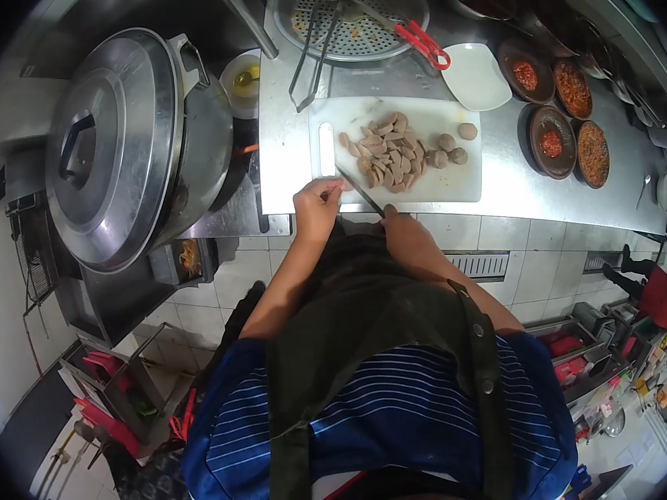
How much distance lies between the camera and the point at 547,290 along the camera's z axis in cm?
148.7

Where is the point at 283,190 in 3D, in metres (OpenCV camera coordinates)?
(-0.094, -0.111, 0.465)

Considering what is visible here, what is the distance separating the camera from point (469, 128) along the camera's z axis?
0.380 meters

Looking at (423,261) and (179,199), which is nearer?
(423,261)

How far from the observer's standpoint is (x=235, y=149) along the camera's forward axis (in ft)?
2.222

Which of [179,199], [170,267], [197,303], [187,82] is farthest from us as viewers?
[197,303]

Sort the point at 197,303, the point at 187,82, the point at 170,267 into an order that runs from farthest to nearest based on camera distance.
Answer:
1. the point at 197,303
2. the point at 170,267
3. the point at 187,82

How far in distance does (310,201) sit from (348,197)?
102mm

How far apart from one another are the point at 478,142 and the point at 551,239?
1563mm

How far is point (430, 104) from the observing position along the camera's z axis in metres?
0.393

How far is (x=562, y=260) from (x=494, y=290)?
2.384 ft

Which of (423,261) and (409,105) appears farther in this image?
(409,105)

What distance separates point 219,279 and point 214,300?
227mm

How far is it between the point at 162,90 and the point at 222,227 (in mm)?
549

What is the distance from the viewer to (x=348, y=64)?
381 mm

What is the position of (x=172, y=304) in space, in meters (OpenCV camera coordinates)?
(-1.321, 0.443, 1.759)

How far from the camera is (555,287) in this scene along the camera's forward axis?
146.8cm

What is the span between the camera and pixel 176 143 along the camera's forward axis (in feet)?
0.993

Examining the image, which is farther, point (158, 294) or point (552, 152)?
point (158, 294)

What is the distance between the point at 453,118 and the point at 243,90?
0.585 m

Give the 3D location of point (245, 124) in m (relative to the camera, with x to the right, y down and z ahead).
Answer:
(-0.256, -0.364, 0.647)

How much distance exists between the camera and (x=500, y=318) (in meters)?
0.308

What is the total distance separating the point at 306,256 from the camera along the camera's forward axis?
0.393m
